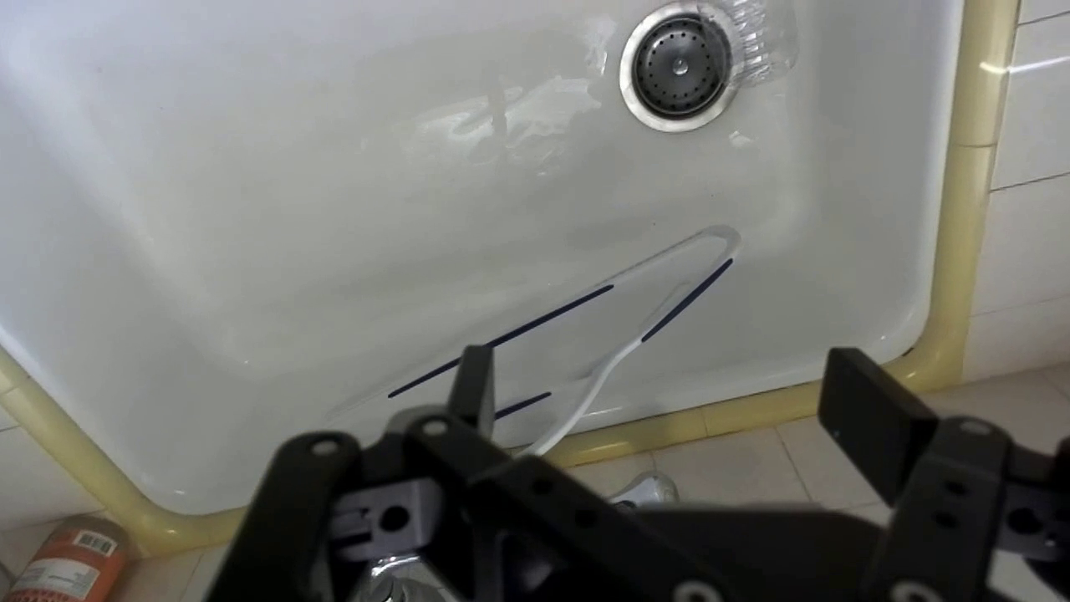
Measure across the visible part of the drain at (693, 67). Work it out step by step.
Physical span ≈ 8.5 cm
Edge pixels: (633, 67), (729, 67)
Span in pixels = 729 - 633 = 96 px
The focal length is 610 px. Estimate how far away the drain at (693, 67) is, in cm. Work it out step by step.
Depth = focal length × physical span / span in pixels = 610 × 8.5 / 96 = 54.0 cm
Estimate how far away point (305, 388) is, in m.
0.672
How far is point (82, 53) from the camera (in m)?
0.514
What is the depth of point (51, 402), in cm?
51.6
